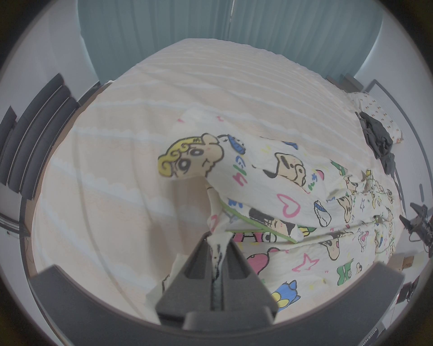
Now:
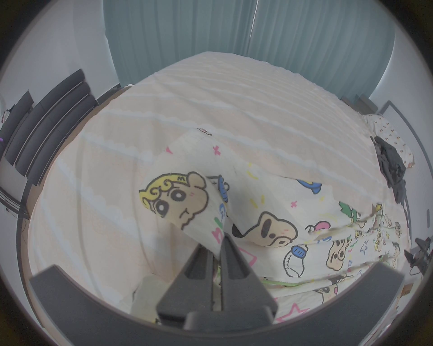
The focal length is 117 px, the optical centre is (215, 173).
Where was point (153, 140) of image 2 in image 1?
[146, 122]
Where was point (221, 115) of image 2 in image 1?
[207, 95]
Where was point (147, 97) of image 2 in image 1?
[134, 86]
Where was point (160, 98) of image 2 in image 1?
[147, 85]
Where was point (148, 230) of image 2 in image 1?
[152, 197]
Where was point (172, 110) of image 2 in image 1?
[160, 94]
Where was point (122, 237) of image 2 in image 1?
[127, 209]
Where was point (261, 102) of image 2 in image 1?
[243, 82]
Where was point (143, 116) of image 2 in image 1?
[133, 103]
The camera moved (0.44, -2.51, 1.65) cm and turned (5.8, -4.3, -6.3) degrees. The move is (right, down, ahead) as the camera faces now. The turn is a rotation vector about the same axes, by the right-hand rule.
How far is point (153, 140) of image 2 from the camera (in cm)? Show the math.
Match in image 1: (146, 122)
Lens distortion: too large to triangulate
Depth ≈ 14.8 cm
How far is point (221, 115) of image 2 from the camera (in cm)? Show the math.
Match in image 1: (207, 95)
Lens distortion: too large to triangulate
Depth ≈ 18.7 cm
